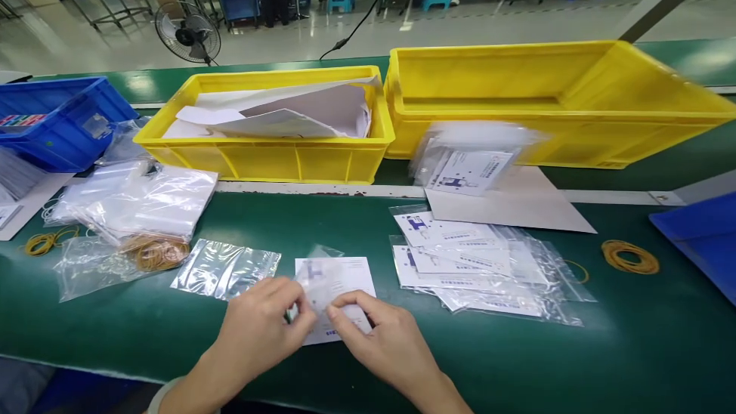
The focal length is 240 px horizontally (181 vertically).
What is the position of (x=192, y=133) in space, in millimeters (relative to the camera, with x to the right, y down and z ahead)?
(-329, -187, 372)

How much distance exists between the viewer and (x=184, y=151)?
0.44 m

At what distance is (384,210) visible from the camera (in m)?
0.50

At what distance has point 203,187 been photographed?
429 millimetres

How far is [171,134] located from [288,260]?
40.1cm

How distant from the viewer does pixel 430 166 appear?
1.662 ft

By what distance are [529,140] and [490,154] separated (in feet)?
0.17

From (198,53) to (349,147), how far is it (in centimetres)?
140.2

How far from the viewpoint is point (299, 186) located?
499mm

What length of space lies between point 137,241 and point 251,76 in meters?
0.57

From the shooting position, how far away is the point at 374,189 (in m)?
0.53

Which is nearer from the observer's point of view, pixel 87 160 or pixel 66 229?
pixel 66 229

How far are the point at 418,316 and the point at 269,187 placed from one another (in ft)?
1.25

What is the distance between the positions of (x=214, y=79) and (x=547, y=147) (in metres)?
0.78

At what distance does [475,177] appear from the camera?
1.686 feet

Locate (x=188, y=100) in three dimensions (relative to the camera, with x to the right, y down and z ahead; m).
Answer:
(-0.412, -0.336, 0.442)

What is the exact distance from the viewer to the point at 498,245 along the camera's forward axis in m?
0.48

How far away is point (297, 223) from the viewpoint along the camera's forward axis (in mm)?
449

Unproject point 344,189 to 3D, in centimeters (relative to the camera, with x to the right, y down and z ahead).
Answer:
(-5.0, -4.9, 51.5)
